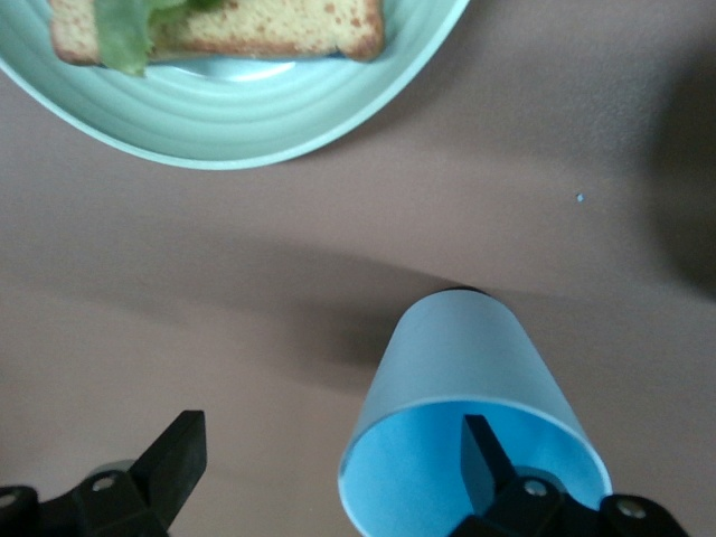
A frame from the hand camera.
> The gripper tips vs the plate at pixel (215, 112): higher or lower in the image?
The gripper tips are lower in the image.
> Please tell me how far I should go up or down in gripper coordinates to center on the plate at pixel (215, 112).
Go 12.3 cm up.
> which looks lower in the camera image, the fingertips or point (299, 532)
In the camera image, point (299, 532) appears lower than the fingertips.
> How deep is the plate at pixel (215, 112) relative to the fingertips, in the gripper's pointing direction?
0.9 cm.
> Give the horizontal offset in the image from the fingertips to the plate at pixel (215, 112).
Just about 4.5 cm to the left.
